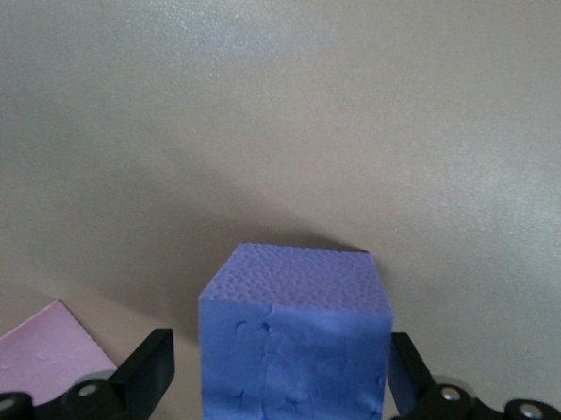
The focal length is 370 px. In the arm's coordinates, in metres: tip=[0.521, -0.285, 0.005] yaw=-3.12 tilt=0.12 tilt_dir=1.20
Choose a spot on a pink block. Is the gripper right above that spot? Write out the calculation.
Pink block: at (49, 350)
Spot straight below the gripper: (284, 336)
Gap right in the picture ≈ -0.101 m
Gap up in the picture ≈ 0.004 m
Picture right, in the arm's axes = (cos(yaw), sin(yaw)) = (cos(-3.12), sin(-3.12)) = (-1.000, -0.022)
Picture up, in the arm's axes = (-sin(yaw), cos(yaw)) = (0.022, -1.000)
Move = gap right × picture right + gap up × picture up = -0.101 × (-1.000, -0.022) + 0.004 × (0.022, -1.000) = (0.101, -0.002) m
New position = tip + move = (0.521, -0.285) + (0.101, -0.002) = (0.622, -0.287) m
Length of the move = √(0.101² + (-0.002)²) = 0.101 m
Lined up (within 0.02 m)? 0.101 ≥ 0.02, so no
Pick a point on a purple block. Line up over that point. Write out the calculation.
Purple block: at (296, 319)
Spot straight below the gripper: (284, 336)
Gap right in the picture ≈ 0.011 m
Gap up in the picture ≈ 0.041 m
Picture right, in the arm's axes = (cos(yaw), sin(yaw)) = (cos(-3.12), sin(-3.12)) = (-1.000, -0.022)
Picture up, in the arm's axes = (-sin(yaw), cos(yaw)) = (0.022, -1.000)
Move = gap right × picture right + gap up × picture up = 0.011 × (-1.000, -0.022) + 0.041 × (0.022, -1.000) = (-0.010, -0.041) m
New position = tip + move = (0.521, -0.285) + (-0.010, -0.041) = (0.511, -0.326) m
Length of the move = √((-0.010)² + (-0.041)²) = 0.042 m
Lined up to begin with (within 0.02 m)? 0.042 ≥ 0.02, so no
